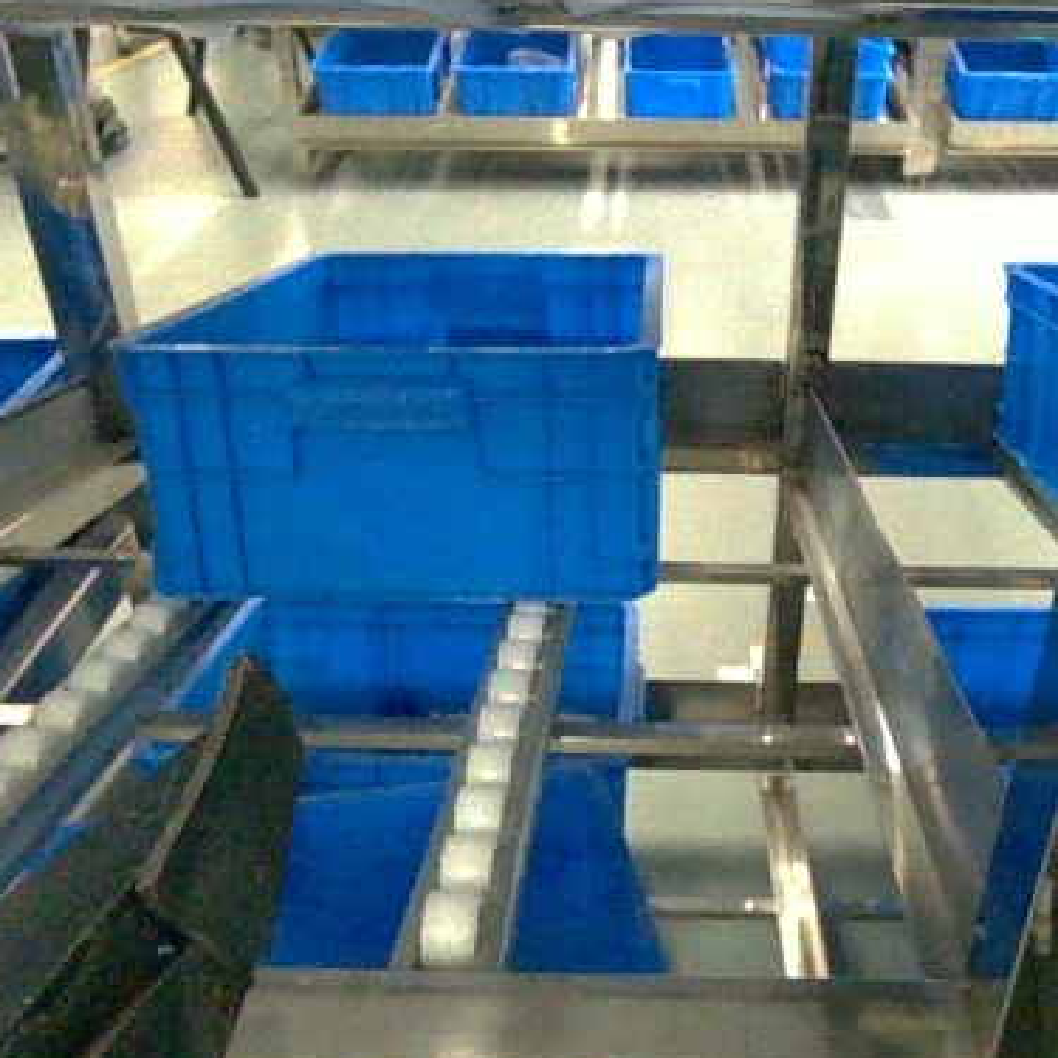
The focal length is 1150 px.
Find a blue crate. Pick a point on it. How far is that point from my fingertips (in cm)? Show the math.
Where the fingertips would meet: pixel (774, 724), depth ~ 10.0 cm
Blue crate: pixel (376, 427), depth ~ 66.4 cm
Forward = object depth - fingertip depth = 66.4 - 10.0 = 56.4 cm
Right of the fingertips ~ -18.2 cm
Down from the fingertips ~ -4.6 cm
Straight-line distance = sqrt(forward**2 + right**2 + down**2) = sqrt(56.4**2 + (-18.2)**2 + (-4.6)**2) = 59.4 cm
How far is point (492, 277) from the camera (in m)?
1.062
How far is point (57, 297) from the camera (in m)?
1.027
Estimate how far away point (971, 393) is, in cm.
109.2
